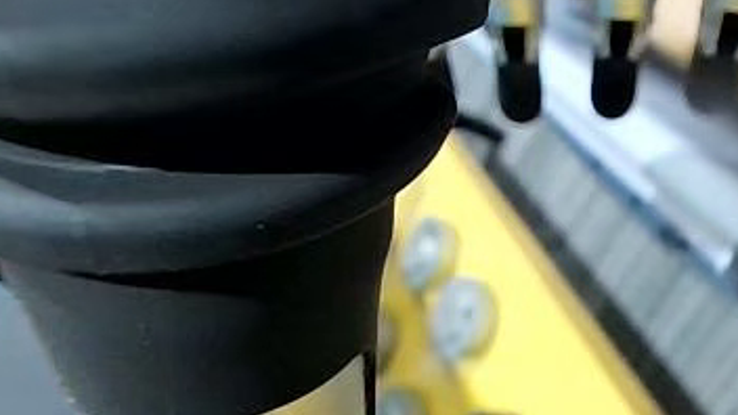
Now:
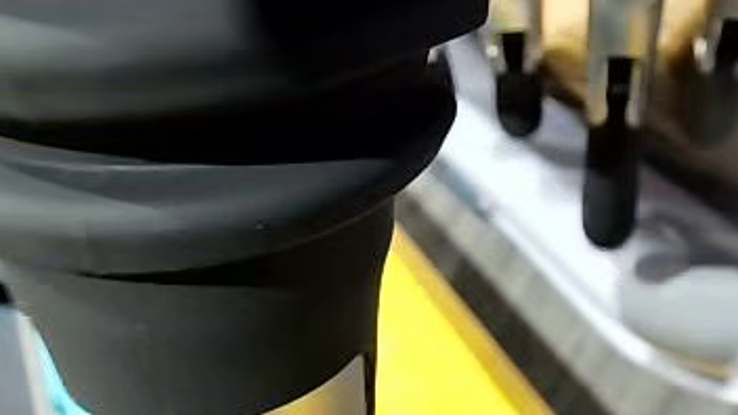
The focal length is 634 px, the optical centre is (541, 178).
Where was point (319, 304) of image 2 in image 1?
on the gripper
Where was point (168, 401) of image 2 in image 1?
on the gripper
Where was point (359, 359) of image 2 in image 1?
on the gripper
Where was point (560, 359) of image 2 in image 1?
out of view
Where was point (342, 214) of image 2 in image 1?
on the gripper
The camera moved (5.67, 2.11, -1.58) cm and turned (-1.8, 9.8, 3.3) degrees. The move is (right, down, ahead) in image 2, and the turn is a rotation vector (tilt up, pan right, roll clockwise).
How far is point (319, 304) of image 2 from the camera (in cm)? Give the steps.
Same point in image 1: it moves with the camera, so can't triangulate
Depth ~ 6.4 cm
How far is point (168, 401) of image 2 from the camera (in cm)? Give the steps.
Same point in image 1: it moves with the camera, so can't triangulate
Depth ~ 6.1 cm
